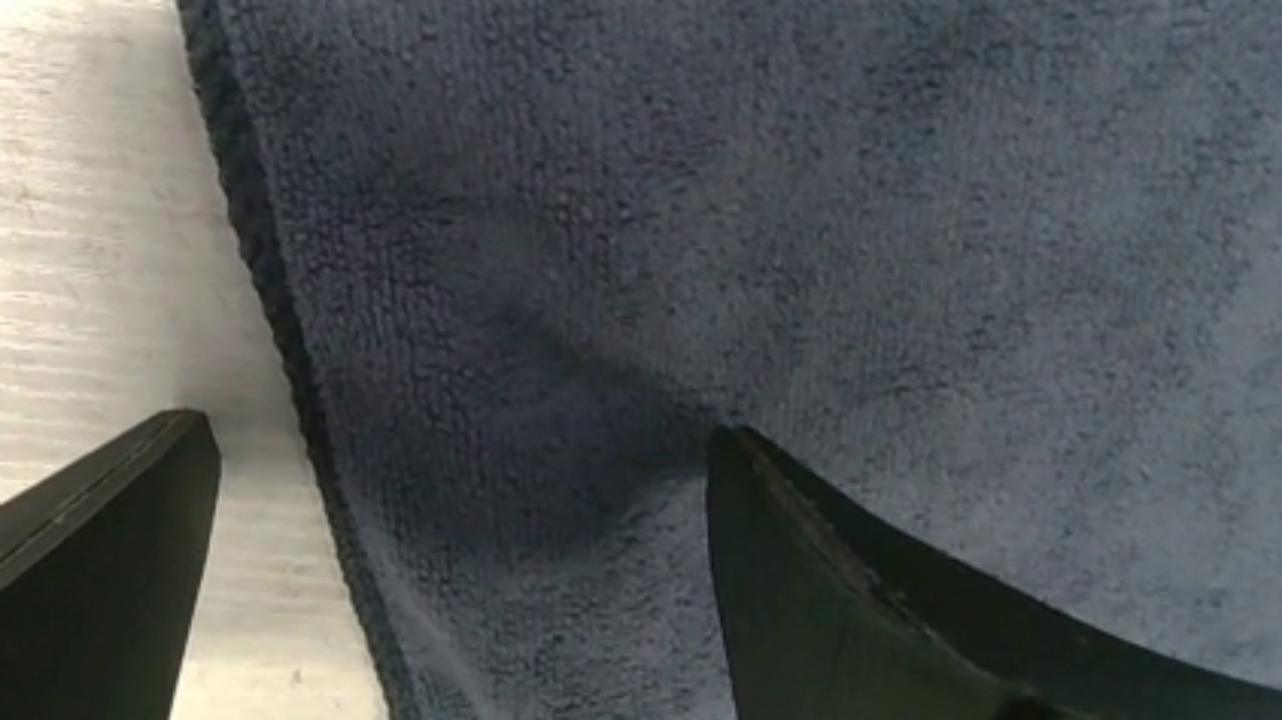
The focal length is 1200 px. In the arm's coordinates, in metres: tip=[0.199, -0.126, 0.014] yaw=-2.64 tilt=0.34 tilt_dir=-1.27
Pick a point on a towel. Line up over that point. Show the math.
Towel: at (870, 13)
Spot straight below the gripper: (454, 434)
Error right in the image ≈ 0.045 m
Error up in the image ≈ 0.053 m
Image right, in the arm's axes = (cos(yaw), sin(yaw)) = (cos(-2.64), sin(-2.64)) = (-0.877, -0.481)
Image up, in the arm's axes = (-sin(yaw), cos(yaw)) = (0.481, -0.877)
Move = error right × image right + error up × image up = 0.045 × (-0.877, -0.481) + 0.053 × (0.481, -0.877) = (-0.014, -0.068) m
New position = tip + move = (0.199, -0.126) + (-0.014, -0.068) = (0.185, -0.194) m
Length of the move = √((-0.014)² + (-0.068)²) = 0.069 m
Already lined up (within 0.02 m)? 0.069 ≥ 0.02, so no
